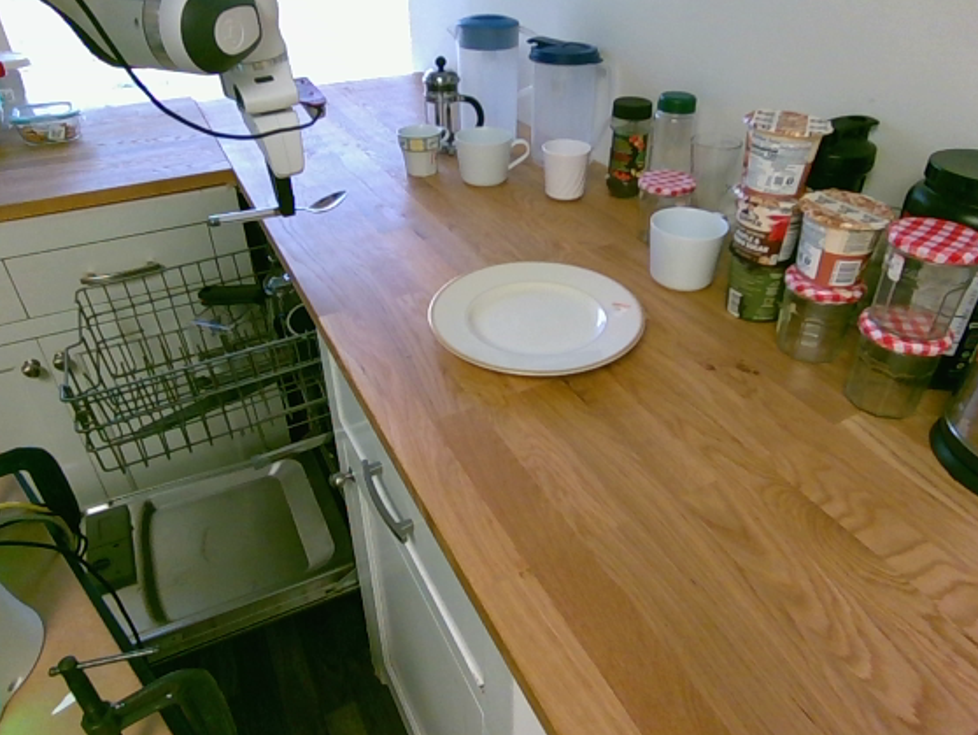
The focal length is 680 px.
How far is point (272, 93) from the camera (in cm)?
78.8
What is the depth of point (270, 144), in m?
0.81
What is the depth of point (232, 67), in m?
0.74
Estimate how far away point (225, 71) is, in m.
0.74
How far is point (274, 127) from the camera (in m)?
0.80
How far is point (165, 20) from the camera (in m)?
0.69
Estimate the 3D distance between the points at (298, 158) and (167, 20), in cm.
19.7
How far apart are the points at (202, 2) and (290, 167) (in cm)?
20.0
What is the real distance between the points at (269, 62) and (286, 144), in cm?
9.7
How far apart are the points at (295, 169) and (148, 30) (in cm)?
20.6
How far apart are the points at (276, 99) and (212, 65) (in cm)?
8.3
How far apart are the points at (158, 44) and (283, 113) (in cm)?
14.4
